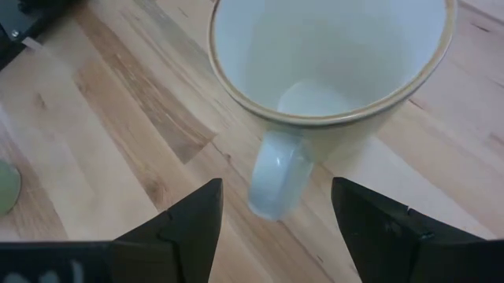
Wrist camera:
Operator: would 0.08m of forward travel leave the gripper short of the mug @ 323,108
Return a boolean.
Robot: true
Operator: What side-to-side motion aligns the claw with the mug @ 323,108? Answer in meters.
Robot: right: 0.047
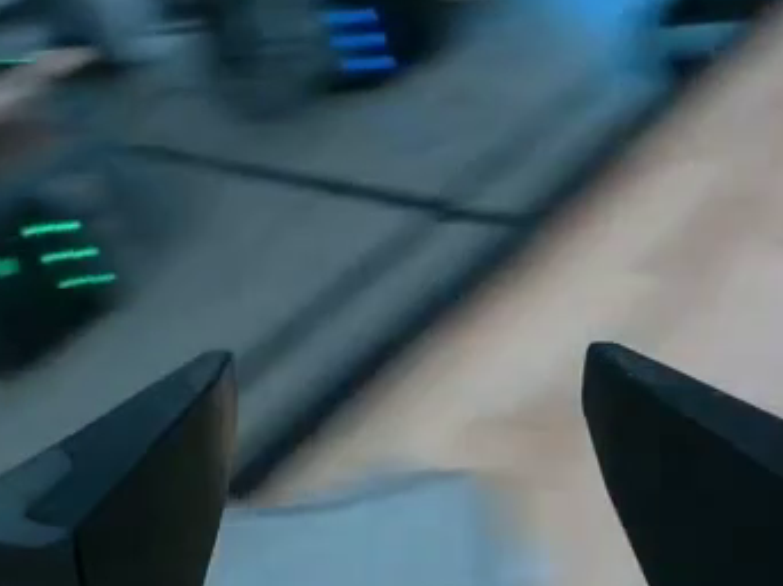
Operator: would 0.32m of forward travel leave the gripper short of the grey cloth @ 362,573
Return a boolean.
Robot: false
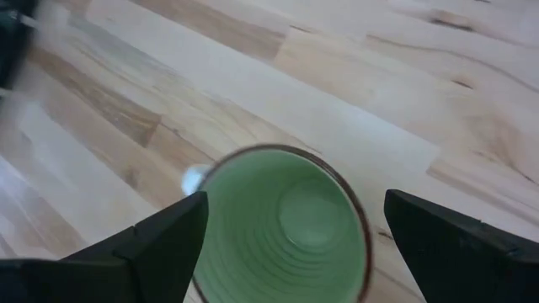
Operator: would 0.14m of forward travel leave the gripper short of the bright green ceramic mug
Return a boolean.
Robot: false
